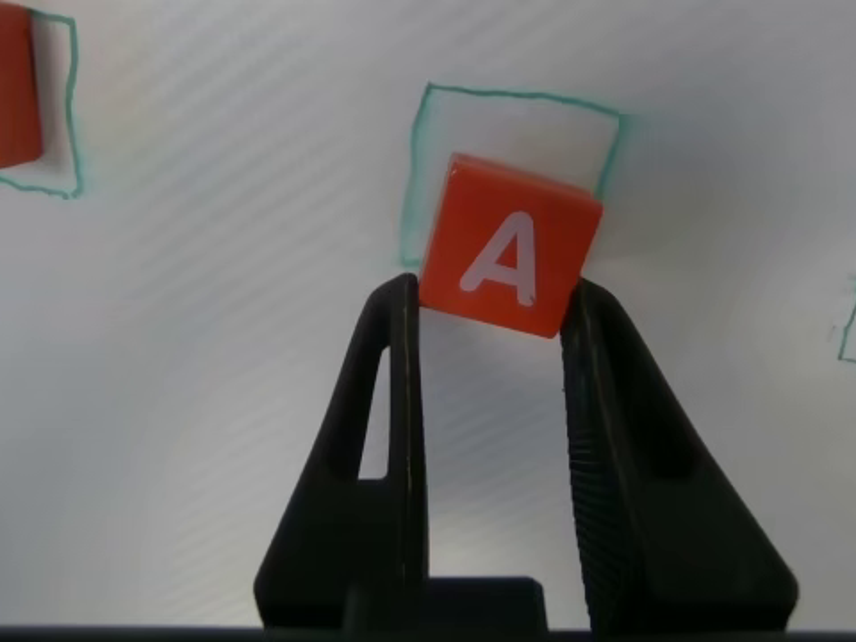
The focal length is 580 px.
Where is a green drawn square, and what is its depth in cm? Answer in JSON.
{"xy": [409, 216], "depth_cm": 12.9}
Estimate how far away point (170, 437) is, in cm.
15.3
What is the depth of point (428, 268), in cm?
11.4
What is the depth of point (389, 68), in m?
0.12
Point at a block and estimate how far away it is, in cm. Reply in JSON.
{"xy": [516, 222], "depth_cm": 10.9}
